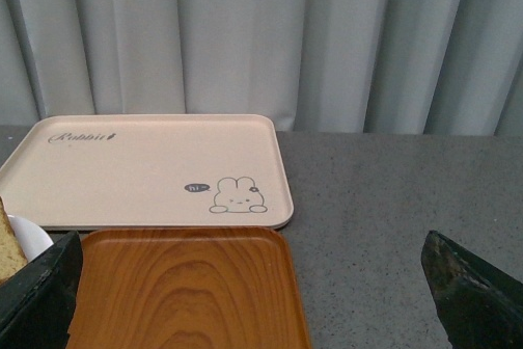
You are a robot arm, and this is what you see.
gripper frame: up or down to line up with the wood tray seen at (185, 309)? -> Down
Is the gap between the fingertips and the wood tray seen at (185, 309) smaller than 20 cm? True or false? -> False
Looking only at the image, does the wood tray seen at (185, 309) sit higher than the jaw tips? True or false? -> False
